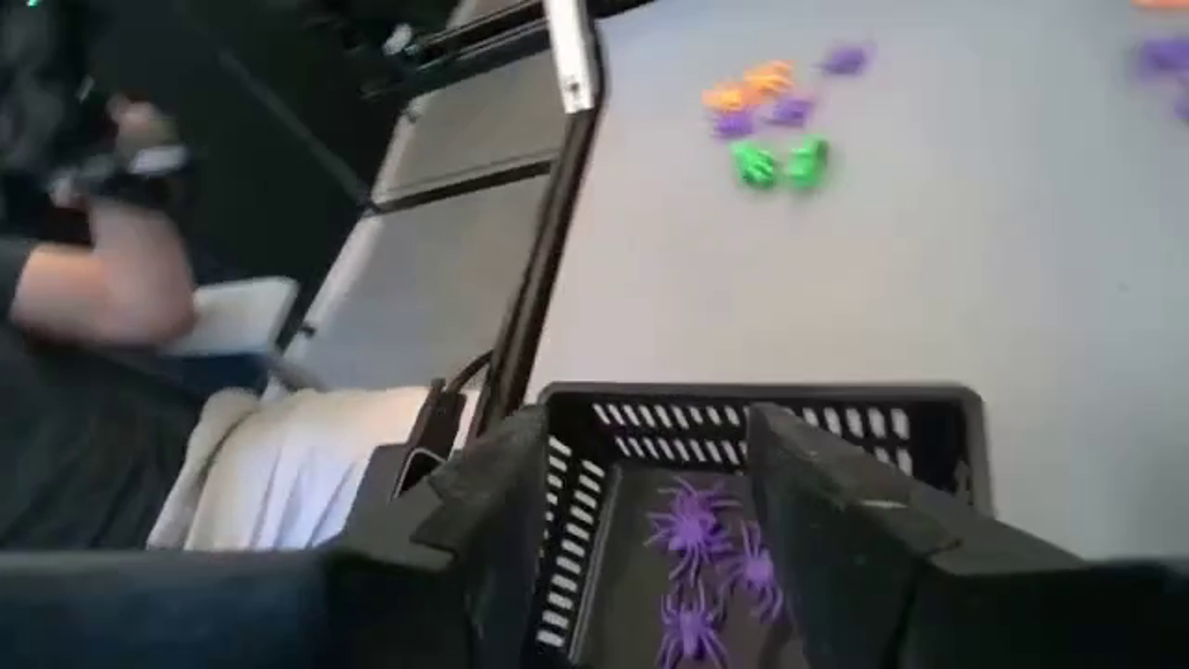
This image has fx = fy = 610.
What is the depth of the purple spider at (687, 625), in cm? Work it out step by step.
Real span ≈ 2.1 cm
Endpoints: (664, 625), (719, 625)
Span in pixels = 719 - 664 = 55 px
Depth = focal length · real span / span in pixels = 610 · 2.1 / 55 = 23.3 cm
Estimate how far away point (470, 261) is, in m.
1.76
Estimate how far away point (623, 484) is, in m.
0.27
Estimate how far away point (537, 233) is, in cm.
39.6
